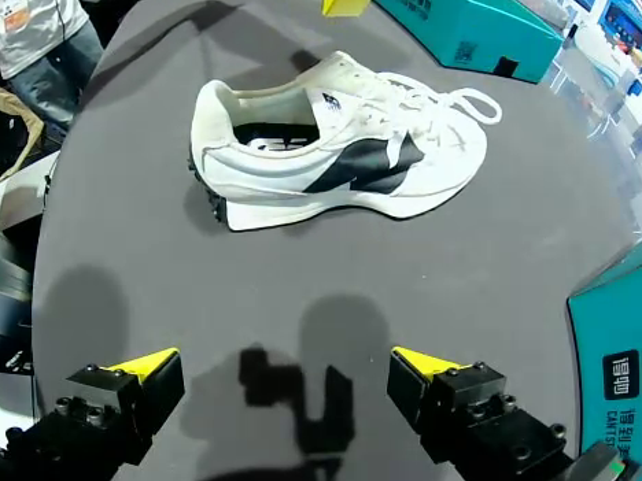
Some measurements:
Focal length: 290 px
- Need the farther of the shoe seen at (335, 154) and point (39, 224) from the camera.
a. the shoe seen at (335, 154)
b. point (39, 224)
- b.
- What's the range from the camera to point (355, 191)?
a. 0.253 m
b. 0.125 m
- a.
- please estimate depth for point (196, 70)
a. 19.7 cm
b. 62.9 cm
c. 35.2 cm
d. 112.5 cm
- c.
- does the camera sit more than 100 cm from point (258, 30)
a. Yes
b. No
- b.
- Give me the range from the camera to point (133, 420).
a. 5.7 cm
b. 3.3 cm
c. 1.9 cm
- a.
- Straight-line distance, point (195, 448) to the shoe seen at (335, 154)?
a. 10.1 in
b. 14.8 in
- a.
